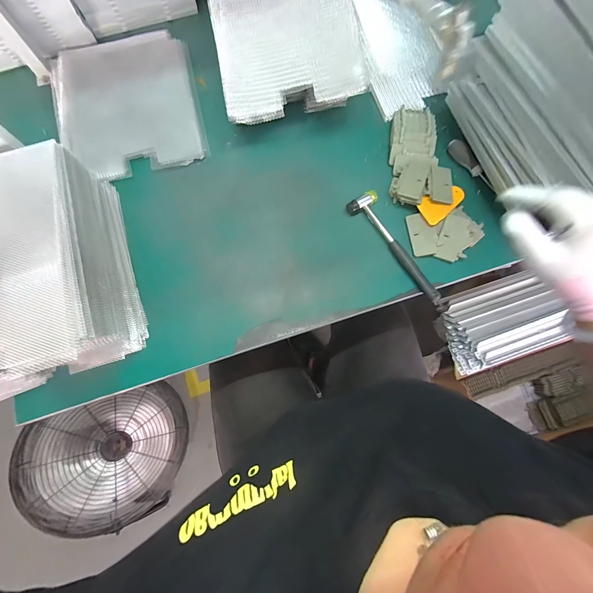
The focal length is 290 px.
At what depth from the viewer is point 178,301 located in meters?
0.541

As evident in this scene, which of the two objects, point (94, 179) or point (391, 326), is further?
point (391, 326)

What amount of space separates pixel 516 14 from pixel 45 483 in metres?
1.351

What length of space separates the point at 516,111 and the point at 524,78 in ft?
0.142

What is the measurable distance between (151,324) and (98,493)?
646 mm

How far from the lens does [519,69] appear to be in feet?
1.395

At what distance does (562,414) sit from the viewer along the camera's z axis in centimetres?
91.1

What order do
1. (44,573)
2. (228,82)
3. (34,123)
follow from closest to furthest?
(228,82), (34,123), (44,573)

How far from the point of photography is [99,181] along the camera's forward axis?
542 mm

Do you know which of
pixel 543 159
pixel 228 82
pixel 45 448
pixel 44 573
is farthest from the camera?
pixel 44 573

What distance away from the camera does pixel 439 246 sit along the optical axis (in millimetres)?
545

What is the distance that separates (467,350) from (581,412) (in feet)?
1.839

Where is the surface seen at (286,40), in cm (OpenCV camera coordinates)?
(-1.8, -47.1, 52.8)

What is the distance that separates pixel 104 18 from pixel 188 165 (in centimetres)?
43.1

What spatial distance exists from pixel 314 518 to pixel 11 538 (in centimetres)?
179.5

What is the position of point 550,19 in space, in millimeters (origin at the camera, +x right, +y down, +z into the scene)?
(325, -354, 368)

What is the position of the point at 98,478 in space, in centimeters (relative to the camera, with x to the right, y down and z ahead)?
(-55.8, 51.5, 81.3)

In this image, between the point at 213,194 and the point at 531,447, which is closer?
the point at 531,447

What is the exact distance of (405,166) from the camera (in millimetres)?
567

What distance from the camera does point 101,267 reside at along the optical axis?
17.85 inches

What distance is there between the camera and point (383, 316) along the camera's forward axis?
738mm

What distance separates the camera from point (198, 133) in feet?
1.981

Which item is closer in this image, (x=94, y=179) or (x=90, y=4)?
(x=94, y=179)
